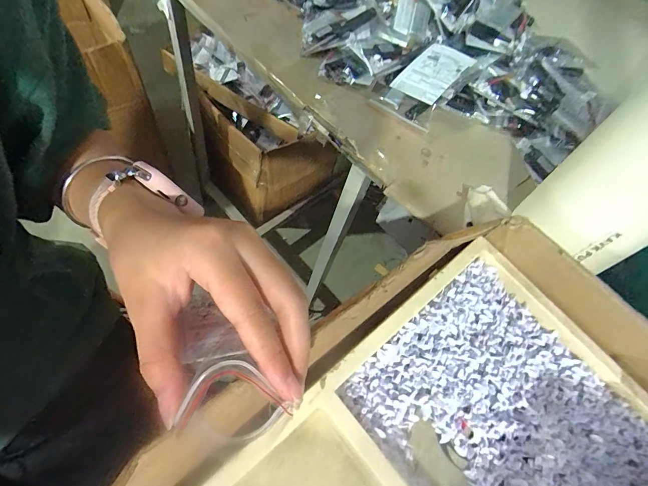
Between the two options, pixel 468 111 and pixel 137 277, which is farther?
pixel 468 111

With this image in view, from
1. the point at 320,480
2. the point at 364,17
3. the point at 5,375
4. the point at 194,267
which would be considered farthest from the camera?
the point at 364,17

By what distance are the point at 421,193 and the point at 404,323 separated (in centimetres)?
13.7

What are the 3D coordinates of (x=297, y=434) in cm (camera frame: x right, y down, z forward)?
(-1.5, 10.8, 19.9)

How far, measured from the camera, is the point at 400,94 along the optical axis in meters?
0.360

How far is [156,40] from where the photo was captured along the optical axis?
148.0 centimetres

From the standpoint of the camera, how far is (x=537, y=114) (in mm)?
364

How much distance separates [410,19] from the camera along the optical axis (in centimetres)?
38.9

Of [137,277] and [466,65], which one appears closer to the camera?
[137,277]

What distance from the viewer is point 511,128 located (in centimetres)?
38.1

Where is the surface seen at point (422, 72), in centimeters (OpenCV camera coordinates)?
(10.3, -17.8, 36.7)

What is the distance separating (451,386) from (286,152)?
830mm

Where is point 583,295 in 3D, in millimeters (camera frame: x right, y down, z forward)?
(173, 35, 234)

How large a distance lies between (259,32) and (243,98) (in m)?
0.512

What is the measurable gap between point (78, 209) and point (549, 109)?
1.448ft

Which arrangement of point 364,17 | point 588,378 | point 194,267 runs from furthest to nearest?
point 364,17, point 588,378, point 194,267

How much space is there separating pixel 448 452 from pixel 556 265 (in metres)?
0.140

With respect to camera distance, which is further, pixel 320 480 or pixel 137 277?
pixel 320 480

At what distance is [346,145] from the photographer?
333 millimetres

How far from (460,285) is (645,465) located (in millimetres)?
153

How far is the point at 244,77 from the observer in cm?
88.8

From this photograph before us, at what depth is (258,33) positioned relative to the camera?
0.377m

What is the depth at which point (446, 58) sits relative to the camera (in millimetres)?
370
